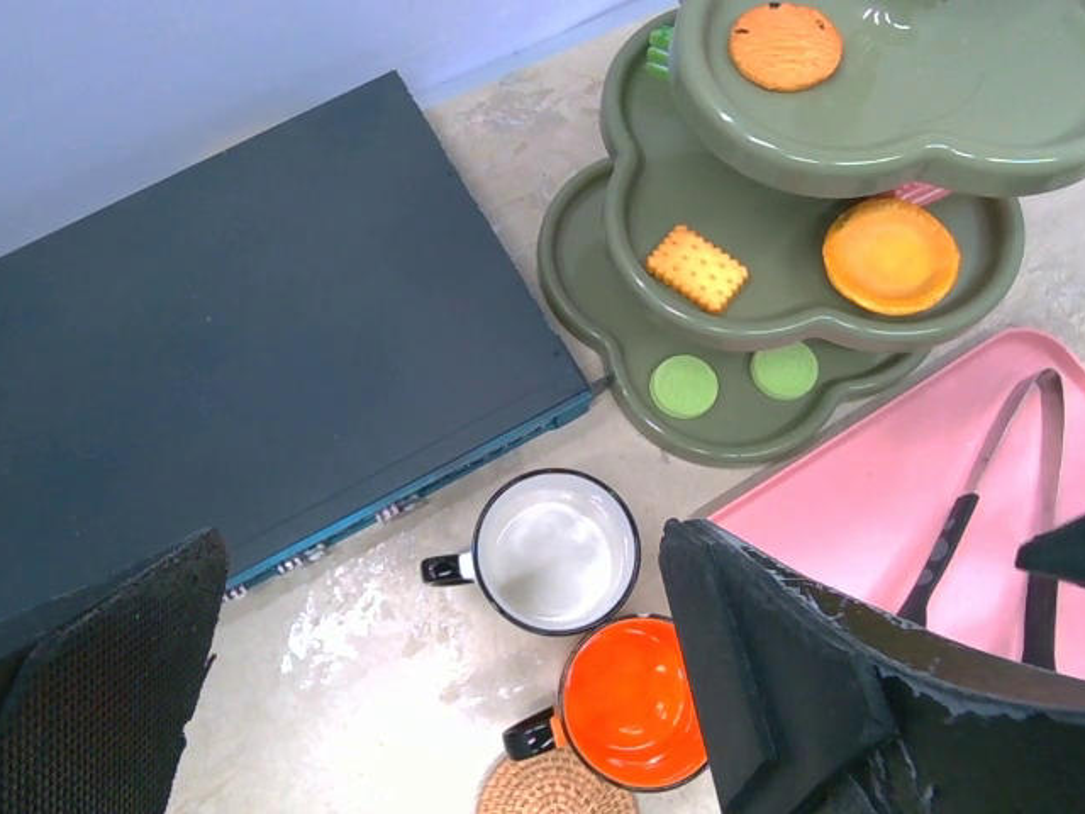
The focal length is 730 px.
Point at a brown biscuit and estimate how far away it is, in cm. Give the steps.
Location: (785, 41)
Opposite edges: (729, 46), (841, 46)
Span in the image = 841 − 729 = 112 px
True span ≈ 4.3 cm
Depth = focal length × true span ÷ span in the image = 730 × 4.3 ÷ 112 = 28.0 cm
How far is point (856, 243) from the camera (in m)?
0.359
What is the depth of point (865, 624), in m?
0.089
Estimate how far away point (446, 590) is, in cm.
47.7
